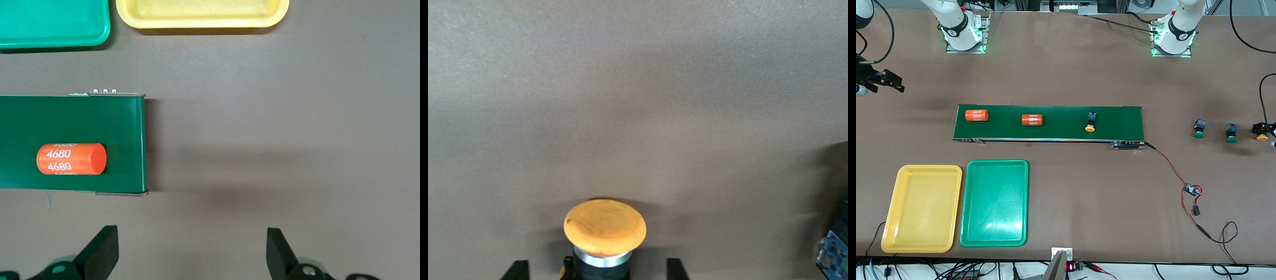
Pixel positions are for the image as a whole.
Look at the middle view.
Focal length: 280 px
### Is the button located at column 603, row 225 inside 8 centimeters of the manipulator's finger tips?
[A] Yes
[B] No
[A] Yes

